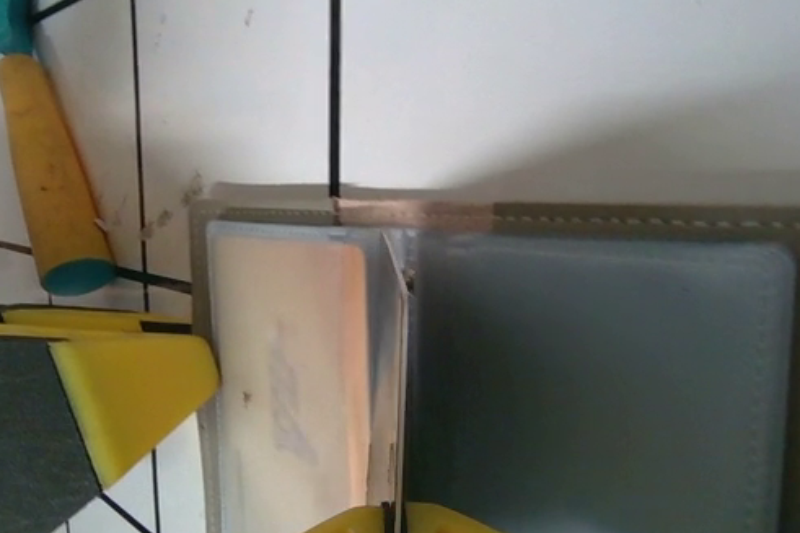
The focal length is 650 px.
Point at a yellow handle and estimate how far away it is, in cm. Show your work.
Position in the image: (70, 250)
Edge pixels: (16, 183), (80, 163)
Size in pixels = sqrt((80 - 16)^2 + (183 - 163)^2) = 67 px
Physical size: about 2.3 cm
Distance = focal length * physical size / size in pixels = 650 * 2.3 / 67 = 22.3 cm
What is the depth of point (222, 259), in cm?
16.7
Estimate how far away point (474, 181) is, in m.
0.120
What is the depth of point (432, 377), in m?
0.123
